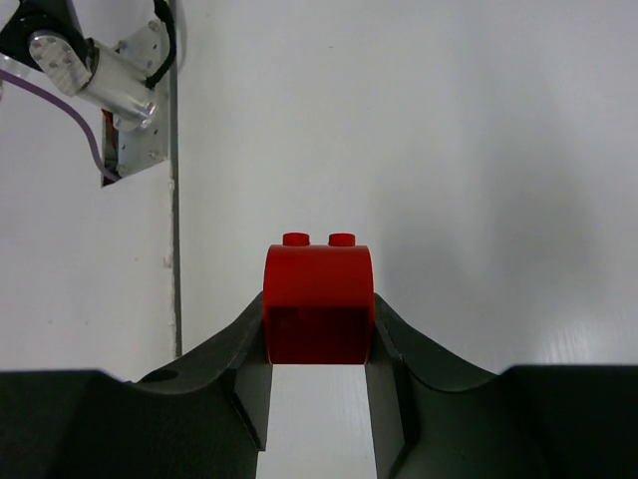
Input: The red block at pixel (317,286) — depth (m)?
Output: 0.114 m
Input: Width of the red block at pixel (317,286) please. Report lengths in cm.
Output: 3.2 cm
